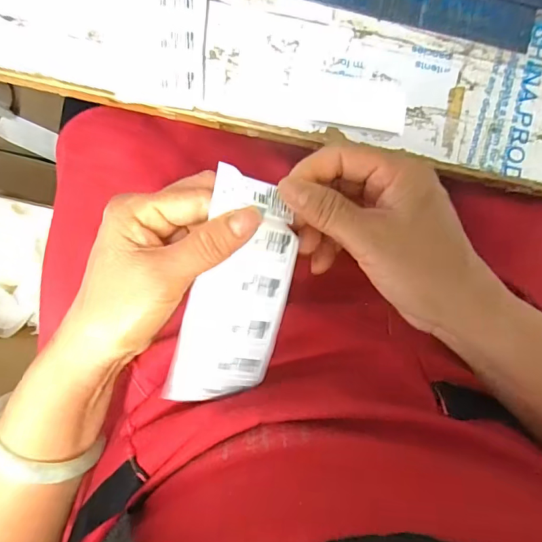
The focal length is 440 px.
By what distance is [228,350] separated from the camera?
259 millimetres

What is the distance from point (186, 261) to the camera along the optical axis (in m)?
0.22

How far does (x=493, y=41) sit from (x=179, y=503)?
36.4 cm

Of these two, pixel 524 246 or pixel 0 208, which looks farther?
pixel 0 208

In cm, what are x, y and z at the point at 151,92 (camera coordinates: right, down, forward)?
(-7.9, -11.8, 29.3)

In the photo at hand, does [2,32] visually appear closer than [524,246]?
Yes

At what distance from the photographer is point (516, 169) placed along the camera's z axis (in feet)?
1.04

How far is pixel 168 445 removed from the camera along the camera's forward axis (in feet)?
0.92

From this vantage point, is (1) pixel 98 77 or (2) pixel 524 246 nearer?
(1) pixel 98 77

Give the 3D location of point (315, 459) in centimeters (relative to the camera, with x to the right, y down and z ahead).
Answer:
(2.3, 9.9, 23.4)

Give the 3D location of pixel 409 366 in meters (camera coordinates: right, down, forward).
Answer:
(0.087, 0.060, 0.278)

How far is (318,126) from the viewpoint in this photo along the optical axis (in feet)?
1.02

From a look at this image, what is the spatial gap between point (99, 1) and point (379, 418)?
31.8 cm

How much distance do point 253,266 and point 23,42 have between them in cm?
22.3

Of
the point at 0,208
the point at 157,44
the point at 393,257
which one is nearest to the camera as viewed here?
the point at 393,257

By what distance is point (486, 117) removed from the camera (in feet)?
1.04

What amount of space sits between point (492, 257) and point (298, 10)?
0.27m

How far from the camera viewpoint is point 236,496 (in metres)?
0.23

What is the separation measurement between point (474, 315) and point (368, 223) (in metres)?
0.07

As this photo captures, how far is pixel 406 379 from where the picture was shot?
270 mm

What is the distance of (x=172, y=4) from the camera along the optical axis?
0.29m

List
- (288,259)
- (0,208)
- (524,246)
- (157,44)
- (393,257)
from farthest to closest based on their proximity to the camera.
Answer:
(0,208) → (524,246) → (157,44) → (288,259) → (393,257)

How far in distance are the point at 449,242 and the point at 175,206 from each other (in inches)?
5.62
